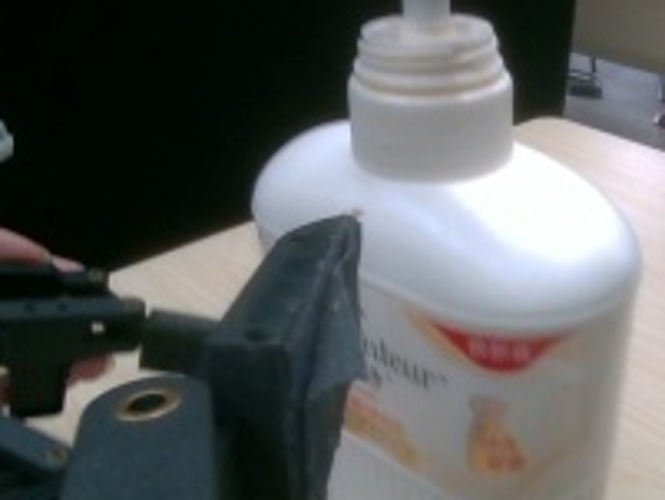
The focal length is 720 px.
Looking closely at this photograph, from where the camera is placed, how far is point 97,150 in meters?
1.164

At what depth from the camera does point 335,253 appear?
0.304 feet

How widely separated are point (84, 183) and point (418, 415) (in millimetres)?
1096

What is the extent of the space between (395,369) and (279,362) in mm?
86

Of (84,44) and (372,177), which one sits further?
(84,44)

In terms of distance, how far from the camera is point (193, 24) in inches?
46.02

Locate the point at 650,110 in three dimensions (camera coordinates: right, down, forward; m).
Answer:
(1.072, -0.471, 2.280)

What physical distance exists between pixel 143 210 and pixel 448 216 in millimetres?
1155

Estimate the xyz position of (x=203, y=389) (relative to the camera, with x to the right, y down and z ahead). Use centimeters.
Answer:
(-1.2, 1.3, 7.2)

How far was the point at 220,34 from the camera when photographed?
3.945 feet

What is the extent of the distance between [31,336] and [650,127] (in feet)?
7.418

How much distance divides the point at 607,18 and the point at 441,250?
6.142ft

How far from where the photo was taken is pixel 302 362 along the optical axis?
0.076 metres

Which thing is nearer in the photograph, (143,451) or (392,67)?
(143,451)

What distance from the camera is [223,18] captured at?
3.919ft

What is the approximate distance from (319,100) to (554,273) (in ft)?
4.170

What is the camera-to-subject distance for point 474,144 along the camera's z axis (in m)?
0.142

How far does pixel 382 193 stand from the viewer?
150 mm

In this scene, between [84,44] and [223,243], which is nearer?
[223,243]

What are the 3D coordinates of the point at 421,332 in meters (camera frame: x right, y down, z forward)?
(0.018, 0.016, 0.143)

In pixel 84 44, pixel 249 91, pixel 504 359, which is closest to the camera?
pixel 504 359

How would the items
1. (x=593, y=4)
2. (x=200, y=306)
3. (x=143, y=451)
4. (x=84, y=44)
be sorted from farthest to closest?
1. (x=593, y=4)
2. (x=84, y=44)
3. (x=200, y=306)
4. (x=143, y=451)

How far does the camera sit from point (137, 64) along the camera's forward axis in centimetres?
114.5
